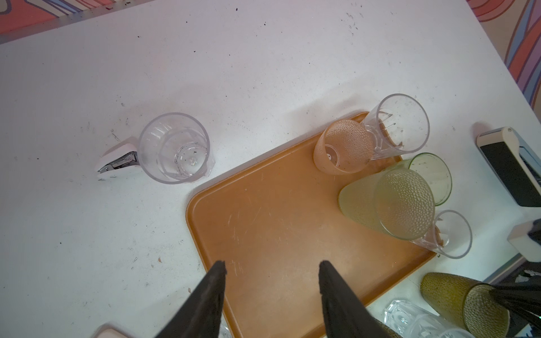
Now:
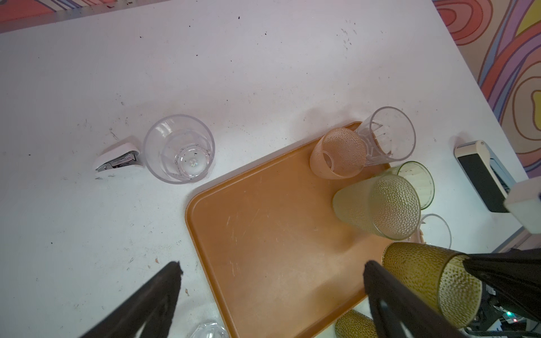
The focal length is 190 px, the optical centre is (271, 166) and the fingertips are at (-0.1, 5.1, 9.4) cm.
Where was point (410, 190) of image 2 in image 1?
[422, 184]
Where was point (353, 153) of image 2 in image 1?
[359, 146]
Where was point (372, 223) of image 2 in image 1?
[380, 222]
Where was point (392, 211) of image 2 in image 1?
[403, 208]
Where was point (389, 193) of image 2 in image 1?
[399, 188]
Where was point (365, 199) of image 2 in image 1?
[371, 196]
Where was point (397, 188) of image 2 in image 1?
[408, 182]
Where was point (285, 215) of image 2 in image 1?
[288, 213]
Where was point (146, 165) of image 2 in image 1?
[142, 166]
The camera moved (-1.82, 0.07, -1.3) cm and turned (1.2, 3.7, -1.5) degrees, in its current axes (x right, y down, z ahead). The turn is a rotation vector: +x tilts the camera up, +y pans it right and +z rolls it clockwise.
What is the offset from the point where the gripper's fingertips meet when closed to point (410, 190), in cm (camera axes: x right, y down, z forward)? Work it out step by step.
Same point in image 1: (422, 184)
Lens distortion: small
Without the rotation = (422, 184) rotated by (-1.2, -3.7, 1.5) degrees = (403, 191)
Shift in x = 403 − 410 = -7 px, too small to triangulate
Estimated depth ≈ 25.5 cm
Right of the camera ≈ 18.6 cm
Down from the camera ≈ 3.0 cm
From the fingertips = (right, down, depth) − fingertips = (18.6, 3.0, 25.5) − (-0.1, 5.1, 9.4) = (18.7, -2.1, 16.1) cm
Between the fingers? no
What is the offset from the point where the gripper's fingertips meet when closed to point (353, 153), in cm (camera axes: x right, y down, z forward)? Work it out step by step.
Same point in image 1: (359, 146)
Lens distortion: small
Without the rotation = (359, 146) rotated by (-1.2, -3.7, 1.5) degrees = (345, 153)
Shift in x = 345 − 353 = -8 px, too small to triangulate
Estimated depth ≈ 31.3 cm
Right of the camera ≈ 13.4 cm
Down from the camera ≈ -2.0 cm
From the fingertips = (right, down, depth) − fingertips = (13.4, -2.0, 31.3) − (-0.1, 5.1, 9.4) = (13.5, -7.1, 21.9) cm
Between the fingers? no
